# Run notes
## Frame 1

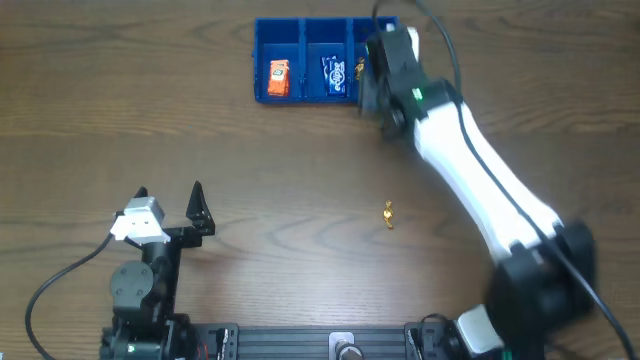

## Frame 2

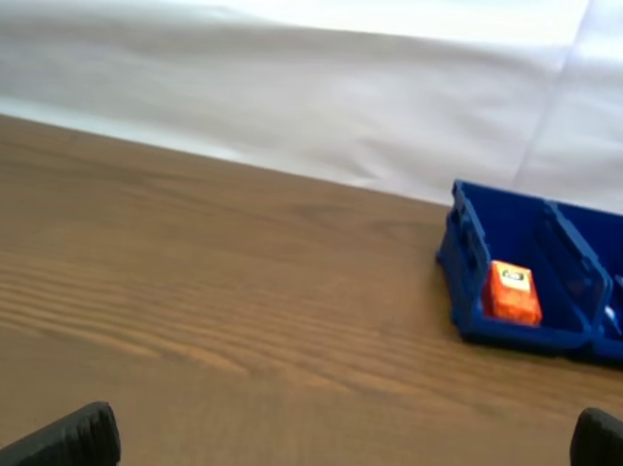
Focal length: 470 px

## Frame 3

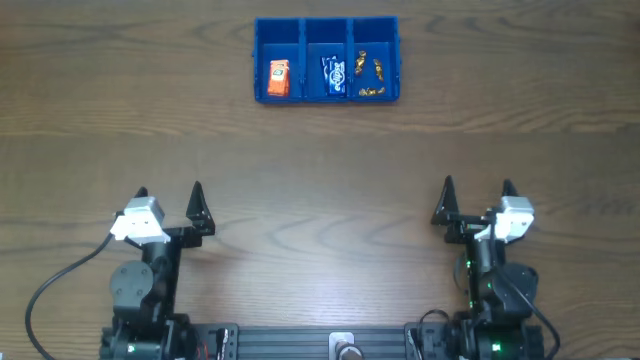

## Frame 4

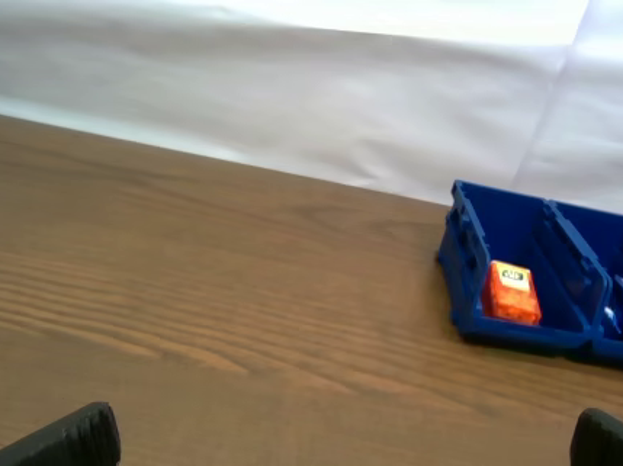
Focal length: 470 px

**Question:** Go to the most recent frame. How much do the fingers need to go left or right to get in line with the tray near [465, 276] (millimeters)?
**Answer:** right 91 millimetres

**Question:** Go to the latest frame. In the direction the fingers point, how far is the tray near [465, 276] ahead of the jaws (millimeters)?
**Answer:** roughly 285 millimetres

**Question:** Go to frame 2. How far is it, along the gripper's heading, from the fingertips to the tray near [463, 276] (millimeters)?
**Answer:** roughly 288 millimetres

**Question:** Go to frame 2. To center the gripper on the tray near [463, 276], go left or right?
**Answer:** right

